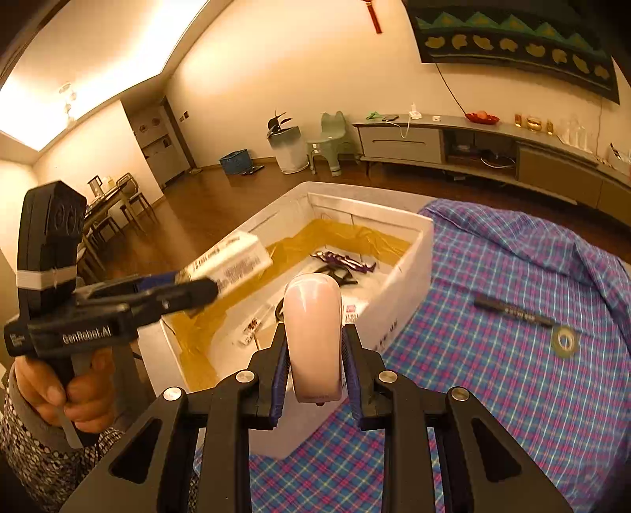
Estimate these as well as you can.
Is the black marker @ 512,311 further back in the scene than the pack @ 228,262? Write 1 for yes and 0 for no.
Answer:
1
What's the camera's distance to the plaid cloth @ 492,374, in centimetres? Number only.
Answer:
20.4
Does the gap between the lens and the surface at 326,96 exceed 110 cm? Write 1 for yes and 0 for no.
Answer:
1
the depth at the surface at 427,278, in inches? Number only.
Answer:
11.7
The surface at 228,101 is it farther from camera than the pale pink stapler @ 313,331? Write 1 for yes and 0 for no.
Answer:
1
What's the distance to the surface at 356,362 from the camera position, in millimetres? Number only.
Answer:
87
